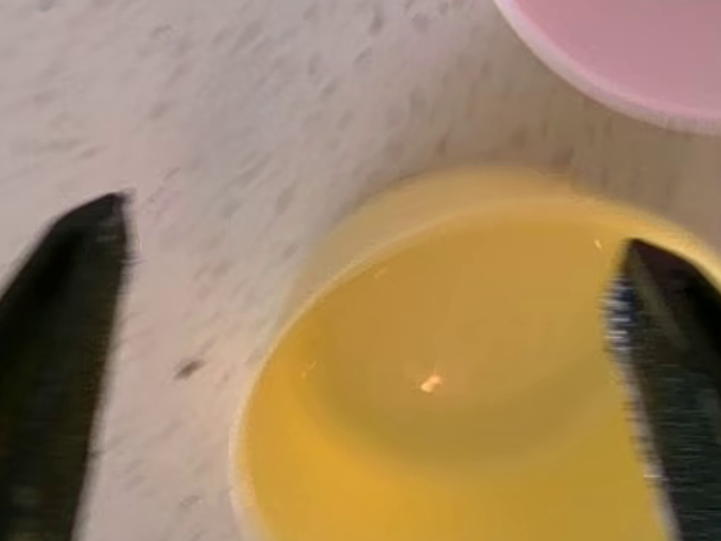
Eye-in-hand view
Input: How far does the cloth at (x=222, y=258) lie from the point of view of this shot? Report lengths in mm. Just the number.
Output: Cloth not visible.
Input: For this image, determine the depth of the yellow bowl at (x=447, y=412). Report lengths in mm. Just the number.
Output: 256
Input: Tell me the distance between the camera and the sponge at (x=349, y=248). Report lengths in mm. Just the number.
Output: Not in this picture.
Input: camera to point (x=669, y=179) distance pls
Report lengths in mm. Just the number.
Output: 242
